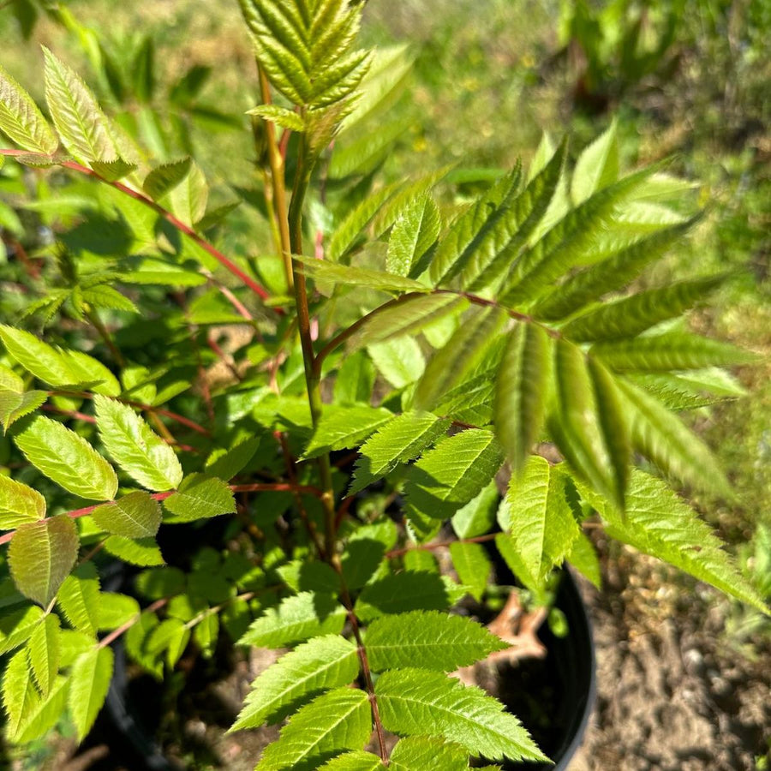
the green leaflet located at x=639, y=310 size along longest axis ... 53 millimetres
